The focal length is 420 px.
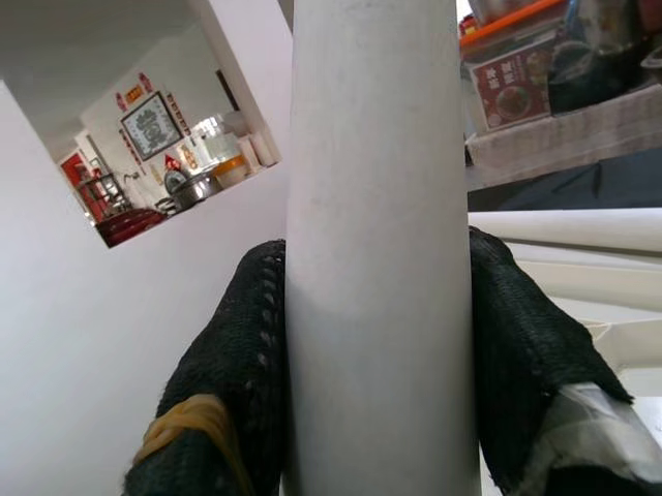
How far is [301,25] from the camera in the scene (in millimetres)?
70

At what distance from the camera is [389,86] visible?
68mm

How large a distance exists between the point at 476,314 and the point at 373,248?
0.022m

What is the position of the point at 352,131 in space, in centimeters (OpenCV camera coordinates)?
(0.3, -1.8, 6.5)

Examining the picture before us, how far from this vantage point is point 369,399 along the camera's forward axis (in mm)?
65

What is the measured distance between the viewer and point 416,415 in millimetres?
64

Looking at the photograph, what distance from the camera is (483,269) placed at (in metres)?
0.068

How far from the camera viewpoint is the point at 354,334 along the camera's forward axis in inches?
2.69

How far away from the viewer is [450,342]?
69 millimetres

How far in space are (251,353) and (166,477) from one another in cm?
1.9

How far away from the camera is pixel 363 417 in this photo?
0.065m

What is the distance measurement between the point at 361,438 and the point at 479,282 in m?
0.031

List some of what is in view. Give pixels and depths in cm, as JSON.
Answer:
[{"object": "leg", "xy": [378, 258], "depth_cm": 6.7}]

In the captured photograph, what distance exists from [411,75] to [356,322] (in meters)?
0.041

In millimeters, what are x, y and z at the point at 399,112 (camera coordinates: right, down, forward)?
(10, -21, 67)
